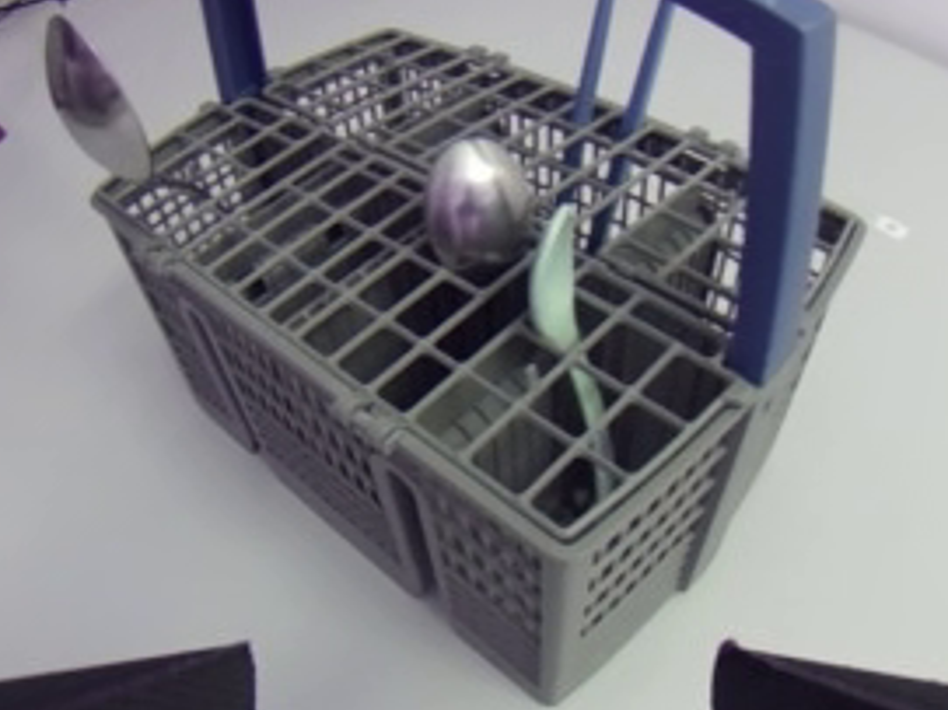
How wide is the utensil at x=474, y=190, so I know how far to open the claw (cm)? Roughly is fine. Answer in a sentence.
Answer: The width across the utensil at x=474, y=190 works out to 3 cm.
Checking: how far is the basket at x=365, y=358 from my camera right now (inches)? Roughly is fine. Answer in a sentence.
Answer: From the viewpoint of this photo, the basket at x=365, y=358 is 8 in away.
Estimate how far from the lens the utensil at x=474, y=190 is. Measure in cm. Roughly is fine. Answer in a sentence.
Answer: From the viewpoint of this photo, the utensil at x=474, y=190 is 19 cm away.
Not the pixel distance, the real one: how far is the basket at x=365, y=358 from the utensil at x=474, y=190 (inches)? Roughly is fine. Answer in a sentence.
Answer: The utensil at x=474, y=190 lies at a distance from the basket at x=365, y=358 of about 2 in.
